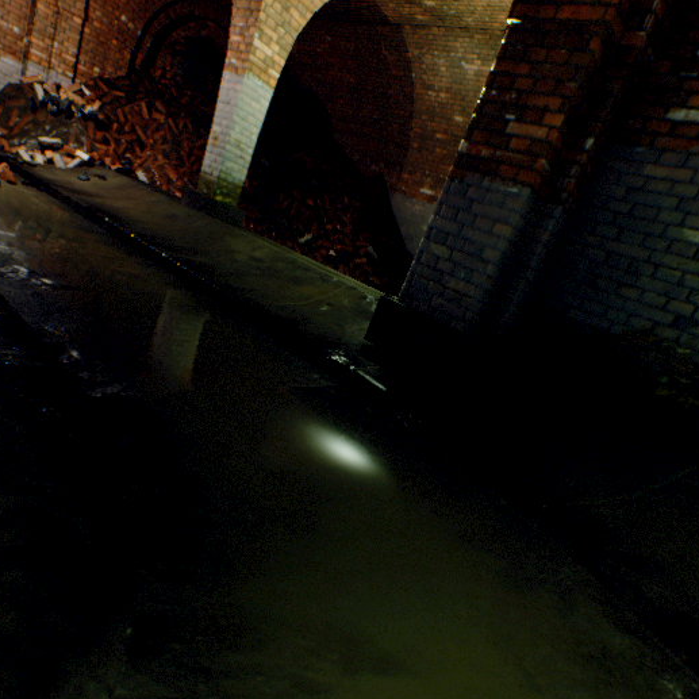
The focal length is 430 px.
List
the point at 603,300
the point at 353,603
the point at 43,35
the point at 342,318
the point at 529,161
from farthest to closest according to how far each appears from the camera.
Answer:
1. the point at 43,35
2. the point at 342,318
3. the point at 603,300
4. the point at 529,161
5. the point at 353,603

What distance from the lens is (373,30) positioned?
29.4 ft

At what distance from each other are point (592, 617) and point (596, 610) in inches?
2.5

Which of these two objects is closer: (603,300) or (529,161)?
(529,161)

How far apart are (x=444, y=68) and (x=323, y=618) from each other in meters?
9.86

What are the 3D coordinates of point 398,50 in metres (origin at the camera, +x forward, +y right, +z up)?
(9.02, 1.01, 5.93)

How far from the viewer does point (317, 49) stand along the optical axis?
10.5 m

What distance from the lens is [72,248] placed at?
3.73 meters

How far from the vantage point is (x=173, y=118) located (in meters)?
9.42

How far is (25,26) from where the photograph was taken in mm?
8512

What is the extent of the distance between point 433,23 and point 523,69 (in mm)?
5909

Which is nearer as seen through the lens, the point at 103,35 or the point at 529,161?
the point at 529,161

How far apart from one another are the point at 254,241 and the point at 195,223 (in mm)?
996

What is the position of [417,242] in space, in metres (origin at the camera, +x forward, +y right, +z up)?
(9.97, 1.57, 2.40)

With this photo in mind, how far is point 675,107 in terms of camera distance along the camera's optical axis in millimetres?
3015

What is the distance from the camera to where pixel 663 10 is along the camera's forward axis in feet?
9.46

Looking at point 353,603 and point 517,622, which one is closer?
point 353,603

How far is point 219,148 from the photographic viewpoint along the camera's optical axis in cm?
623

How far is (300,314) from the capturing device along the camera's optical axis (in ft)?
12.5

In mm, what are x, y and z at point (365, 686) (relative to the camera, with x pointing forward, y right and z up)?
(925, 38, -760)

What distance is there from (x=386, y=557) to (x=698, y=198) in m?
3.19

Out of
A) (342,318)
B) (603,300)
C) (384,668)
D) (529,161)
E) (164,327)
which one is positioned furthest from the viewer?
(342,318)

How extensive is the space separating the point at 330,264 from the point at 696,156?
656cm
